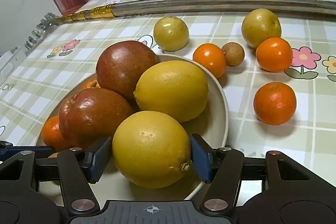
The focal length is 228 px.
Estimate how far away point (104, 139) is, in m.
0.129
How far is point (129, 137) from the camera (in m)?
0.127
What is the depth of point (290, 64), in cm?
20.5
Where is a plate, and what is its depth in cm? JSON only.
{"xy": [224, 116], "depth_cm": 17.8}
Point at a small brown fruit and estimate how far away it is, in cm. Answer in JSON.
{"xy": [233, 53], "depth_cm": 23.6}
